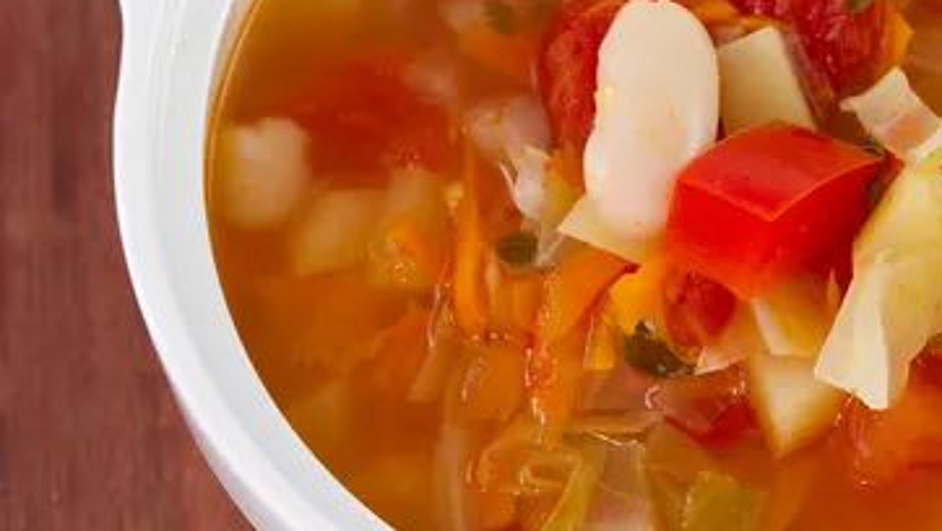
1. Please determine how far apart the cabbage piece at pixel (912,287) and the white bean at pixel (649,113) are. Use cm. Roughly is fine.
The segment joining the cabbage piece at pixel (912,287) and the white bean at pixel (649,113) has a length of 3 centimetres.
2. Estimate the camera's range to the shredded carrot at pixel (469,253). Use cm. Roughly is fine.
From where the picture was taken, the shredded carrot at pixel (469,253) is about 35 centimetres away.
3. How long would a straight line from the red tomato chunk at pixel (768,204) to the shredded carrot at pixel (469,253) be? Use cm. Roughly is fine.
In the real scene, the red tomato chunk at pixel (768,204) and the shredded carrot at pixel (469,253) are separated by 3 centimetres, point to point.
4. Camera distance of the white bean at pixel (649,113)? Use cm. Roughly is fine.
The z-distance from the camera to the white bean at pixel (649,113) is 34 centimetres.
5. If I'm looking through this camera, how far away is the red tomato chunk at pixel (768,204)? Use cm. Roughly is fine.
Looking through the camera, the red tomato chunk at pixel (768,204) is about 33 centimetres away.
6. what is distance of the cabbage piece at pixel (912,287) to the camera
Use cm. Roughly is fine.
From the lens, the cabbage piece at pixel (912,287) is about 33 centimetres away.
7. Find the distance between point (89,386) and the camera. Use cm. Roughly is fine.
Point (89,386) appears at a camera distance of 38 centimetres.
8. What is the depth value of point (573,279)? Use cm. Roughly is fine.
In this image, the depth of point (573,279) is roughly 35 centimetres.
